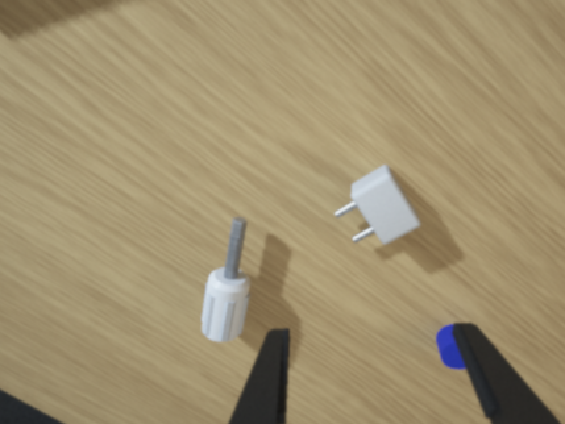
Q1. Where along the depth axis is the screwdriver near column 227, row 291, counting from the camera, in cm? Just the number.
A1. 24.0

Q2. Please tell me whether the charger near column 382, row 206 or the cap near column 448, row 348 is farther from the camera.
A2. cap

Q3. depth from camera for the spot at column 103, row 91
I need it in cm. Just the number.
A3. 23.1

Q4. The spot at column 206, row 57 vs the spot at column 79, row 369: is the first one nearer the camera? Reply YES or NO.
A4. YES

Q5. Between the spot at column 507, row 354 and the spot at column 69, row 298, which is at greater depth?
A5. spot at column 69, row 298

